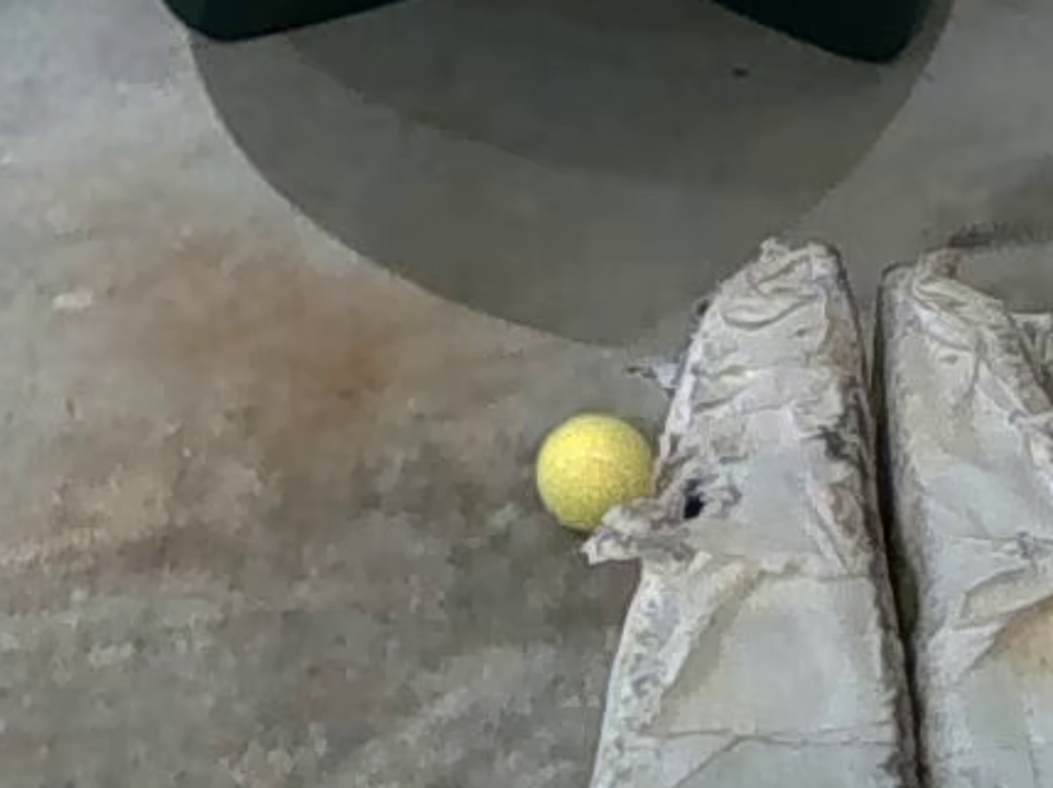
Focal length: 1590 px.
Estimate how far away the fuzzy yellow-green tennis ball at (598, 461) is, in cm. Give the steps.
Real size ~ 6.5 cm
Endpoints: (543, 498), (641, 433)
Apparent size = sqrt((641 - 543)**2 + (498 - 433)**2) = 118 px
Distance from the camera = focal length * real size / apparent size = 1590 * 6.5 / 118 = 87.6 cm
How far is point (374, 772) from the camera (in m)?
0.84
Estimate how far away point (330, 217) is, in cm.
110.7
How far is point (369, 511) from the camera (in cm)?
94.2
